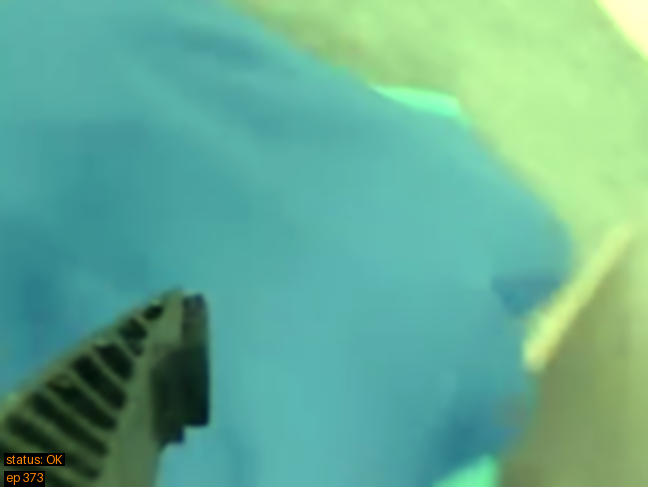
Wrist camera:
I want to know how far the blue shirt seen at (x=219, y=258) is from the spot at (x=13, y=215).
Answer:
0.061m
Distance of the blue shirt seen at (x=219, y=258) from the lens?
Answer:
0.289m
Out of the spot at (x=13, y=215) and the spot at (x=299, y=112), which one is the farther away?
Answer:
the spot at (x=299, y=112)
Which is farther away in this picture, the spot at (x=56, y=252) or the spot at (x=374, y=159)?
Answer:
the spot at (x=374, y=159)
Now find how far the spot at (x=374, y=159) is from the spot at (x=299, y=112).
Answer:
0.029m
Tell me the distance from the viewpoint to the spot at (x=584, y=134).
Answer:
0.402m
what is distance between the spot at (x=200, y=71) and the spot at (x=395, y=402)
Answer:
0.116m
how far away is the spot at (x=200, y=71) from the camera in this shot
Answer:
0.298m
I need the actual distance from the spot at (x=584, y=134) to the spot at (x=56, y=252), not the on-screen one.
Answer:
0.230m
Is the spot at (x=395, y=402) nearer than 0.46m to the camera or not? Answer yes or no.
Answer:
yes
